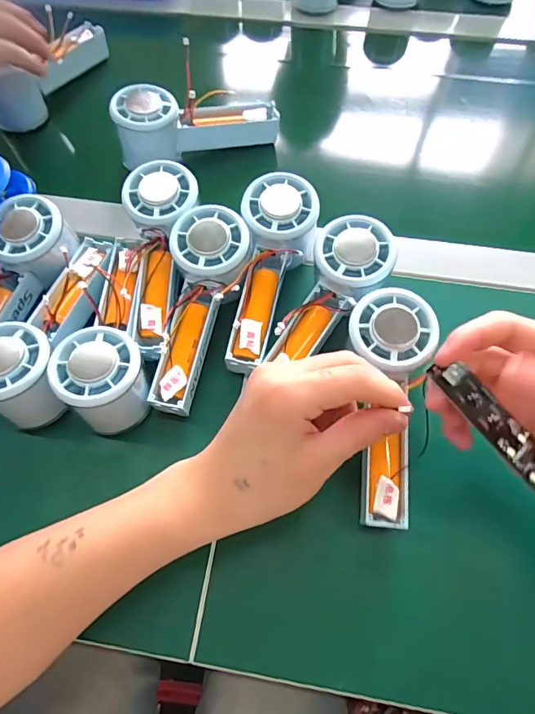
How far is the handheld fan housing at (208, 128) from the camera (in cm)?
43.2
